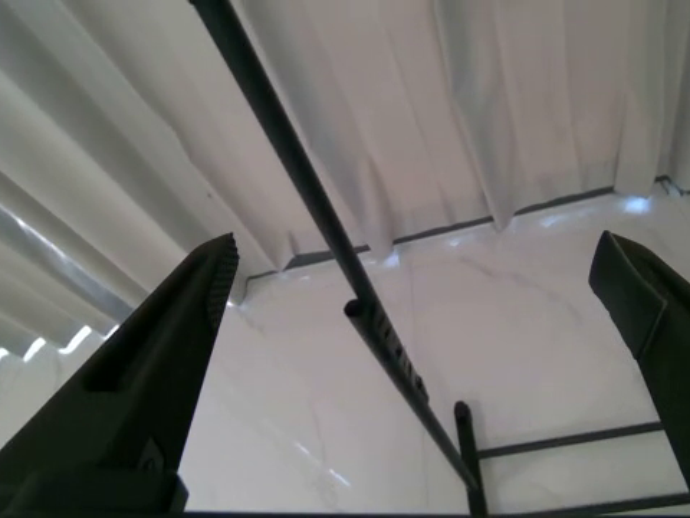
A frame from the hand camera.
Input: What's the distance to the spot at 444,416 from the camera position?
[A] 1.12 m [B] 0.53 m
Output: [A]
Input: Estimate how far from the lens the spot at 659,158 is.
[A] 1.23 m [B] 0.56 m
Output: [A]
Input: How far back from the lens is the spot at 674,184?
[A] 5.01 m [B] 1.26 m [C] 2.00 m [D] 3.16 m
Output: [B]
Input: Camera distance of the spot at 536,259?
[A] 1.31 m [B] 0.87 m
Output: [A]
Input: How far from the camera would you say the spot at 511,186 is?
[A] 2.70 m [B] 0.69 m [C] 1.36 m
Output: [C]
